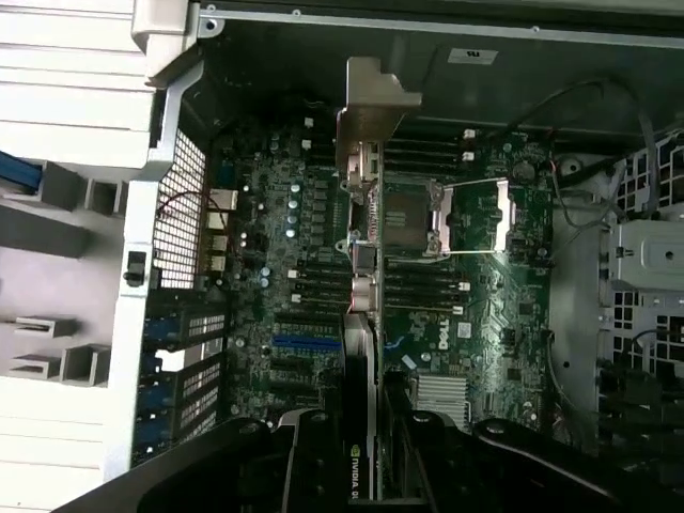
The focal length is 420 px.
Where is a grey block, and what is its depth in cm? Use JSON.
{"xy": [60, 189], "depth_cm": 38.2}
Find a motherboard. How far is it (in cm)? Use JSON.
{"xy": [466, 219], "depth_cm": 38.1}
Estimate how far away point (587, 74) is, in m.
0.28
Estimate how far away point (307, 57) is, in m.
0.28
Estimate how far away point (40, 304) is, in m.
0.39
